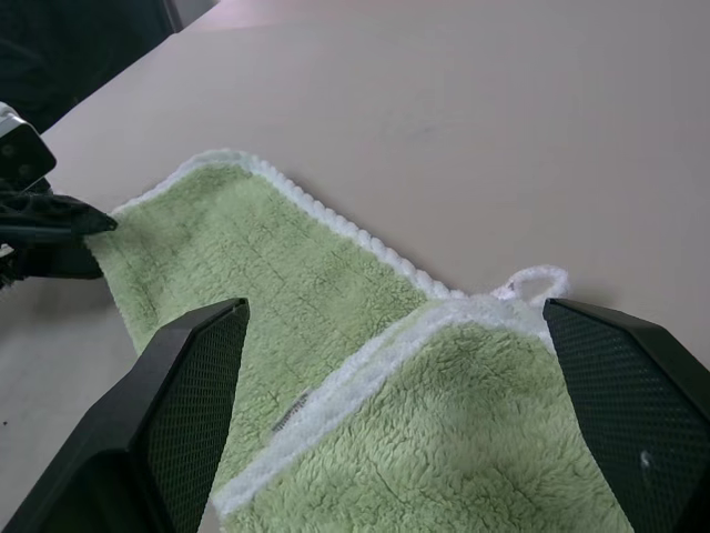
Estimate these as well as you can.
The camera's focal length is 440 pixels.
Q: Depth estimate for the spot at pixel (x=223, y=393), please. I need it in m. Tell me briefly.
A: About 0.083 m from the camera.
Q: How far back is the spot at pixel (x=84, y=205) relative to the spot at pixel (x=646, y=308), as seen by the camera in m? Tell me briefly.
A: Close to 0.105 m.
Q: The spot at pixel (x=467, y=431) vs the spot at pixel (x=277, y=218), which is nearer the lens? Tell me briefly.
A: Looks like the spot at pixel (x=467, y=431).
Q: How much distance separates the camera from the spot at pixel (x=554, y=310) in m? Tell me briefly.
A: 0.096 m.
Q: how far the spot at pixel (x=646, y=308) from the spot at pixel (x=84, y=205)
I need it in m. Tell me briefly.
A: Close to 0.252 m.
